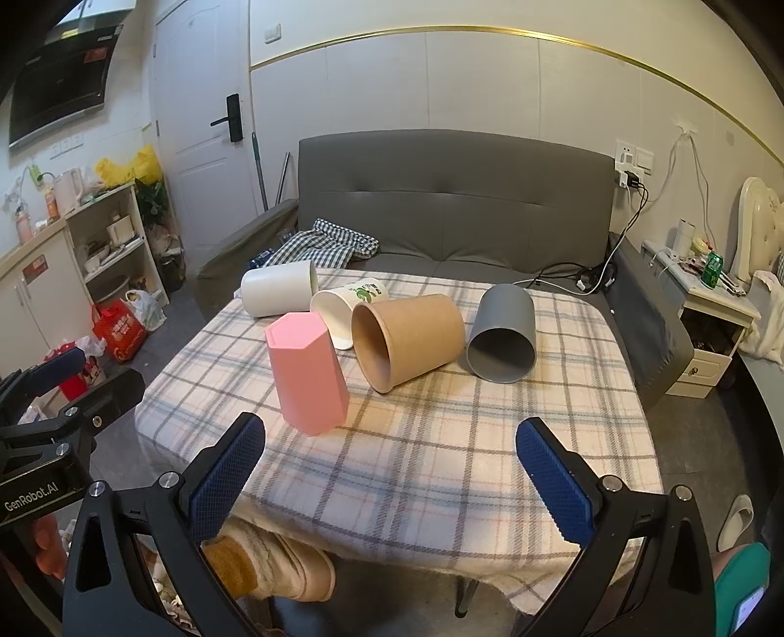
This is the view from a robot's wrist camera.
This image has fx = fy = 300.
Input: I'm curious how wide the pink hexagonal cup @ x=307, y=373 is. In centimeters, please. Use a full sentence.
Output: The pink hexagonal cup @ x=307, y=373 has a width of 5.5 centimetres.
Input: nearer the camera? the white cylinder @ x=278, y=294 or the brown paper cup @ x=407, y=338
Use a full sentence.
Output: Of the brown paper cup @ x=407, y=338 and the white cylinder @ x=278, y=294, the one nearer the lens is the brown paper cup.
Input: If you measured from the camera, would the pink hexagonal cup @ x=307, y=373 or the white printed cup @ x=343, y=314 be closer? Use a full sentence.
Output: The nearer to the camera, of the pink hexagonal cup @ x=307, y=373 and the white printed cup @ x=343, y=314, is the pink hexagonal cup.
